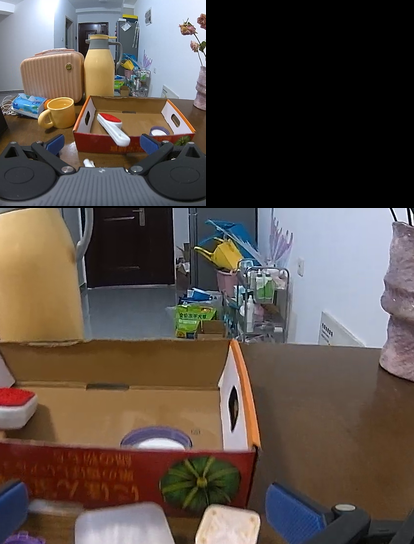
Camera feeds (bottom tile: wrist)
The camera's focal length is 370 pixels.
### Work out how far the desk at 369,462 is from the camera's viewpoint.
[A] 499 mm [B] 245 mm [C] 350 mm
C

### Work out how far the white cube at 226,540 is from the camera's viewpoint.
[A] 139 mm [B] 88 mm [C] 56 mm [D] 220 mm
D

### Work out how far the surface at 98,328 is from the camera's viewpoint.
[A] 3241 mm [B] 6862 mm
A

